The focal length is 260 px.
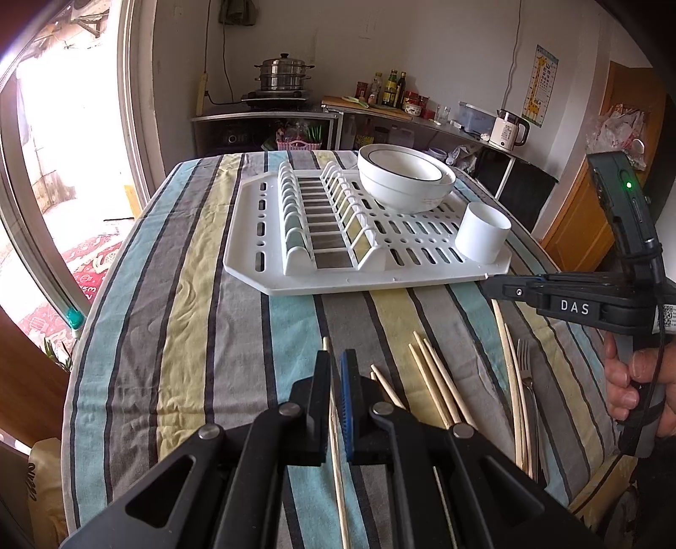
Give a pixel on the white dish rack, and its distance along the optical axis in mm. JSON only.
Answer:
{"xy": [296, 287], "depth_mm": 243}

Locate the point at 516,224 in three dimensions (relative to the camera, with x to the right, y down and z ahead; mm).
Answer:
(397, -145, 451)

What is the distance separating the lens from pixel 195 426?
0.519 feet

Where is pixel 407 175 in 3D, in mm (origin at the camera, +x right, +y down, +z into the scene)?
(120, -189, 386)

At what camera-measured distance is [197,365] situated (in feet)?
0.628

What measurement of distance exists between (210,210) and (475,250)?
0.378m

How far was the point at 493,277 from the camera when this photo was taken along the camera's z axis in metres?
0.186

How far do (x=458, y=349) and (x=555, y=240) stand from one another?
218.3 centimetres

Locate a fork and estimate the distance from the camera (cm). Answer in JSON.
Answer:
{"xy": [526, 372], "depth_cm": 21.6}

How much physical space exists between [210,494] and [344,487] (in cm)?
13.5

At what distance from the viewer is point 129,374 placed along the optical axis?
17.0cm

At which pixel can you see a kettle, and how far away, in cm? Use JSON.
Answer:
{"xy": [509, 127], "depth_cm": 93.6}

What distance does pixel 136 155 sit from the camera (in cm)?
74.6

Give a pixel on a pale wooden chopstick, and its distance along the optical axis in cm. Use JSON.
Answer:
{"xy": [336, 465], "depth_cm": 15.4}

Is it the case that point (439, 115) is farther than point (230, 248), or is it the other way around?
point (439, 115)

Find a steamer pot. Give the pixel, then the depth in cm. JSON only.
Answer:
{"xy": [281, 72], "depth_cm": 92.0}

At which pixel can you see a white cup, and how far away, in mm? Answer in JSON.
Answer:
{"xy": [484, 237], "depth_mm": 285}

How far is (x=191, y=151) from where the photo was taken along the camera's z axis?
3.410 feet

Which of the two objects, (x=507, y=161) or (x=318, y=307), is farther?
(x=507, y=161)

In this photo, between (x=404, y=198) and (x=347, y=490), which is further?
(x=404, y=198)

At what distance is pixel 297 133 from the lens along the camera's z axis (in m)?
1.100

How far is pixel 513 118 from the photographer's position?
0.903m

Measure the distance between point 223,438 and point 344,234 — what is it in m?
0.280
